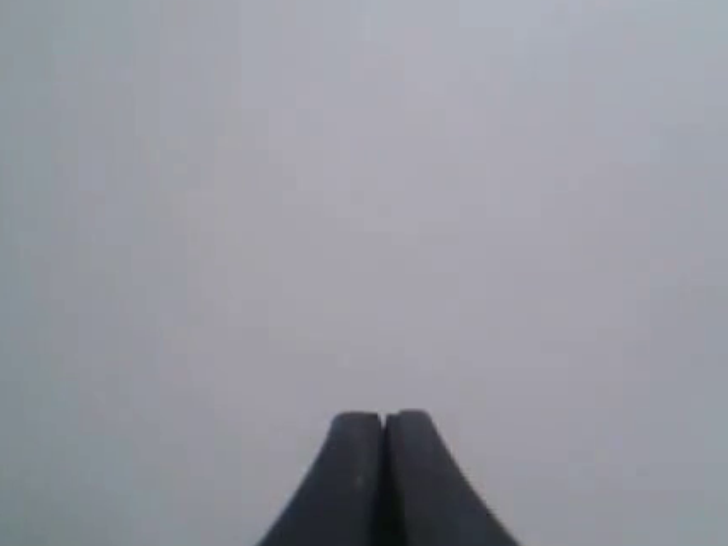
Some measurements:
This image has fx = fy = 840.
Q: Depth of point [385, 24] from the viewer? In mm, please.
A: approximately 394 mm
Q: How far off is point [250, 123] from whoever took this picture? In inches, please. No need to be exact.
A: approximately 16 in
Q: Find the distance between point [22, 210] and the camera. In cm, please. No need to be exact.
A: approximately 40 cm
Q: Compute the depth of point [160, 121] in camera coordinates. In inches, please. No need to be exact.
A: approximately 16 in
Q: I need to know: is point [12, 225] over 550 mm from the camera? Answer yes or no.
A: no
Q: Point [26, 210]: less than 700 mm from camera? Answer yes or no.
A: yes
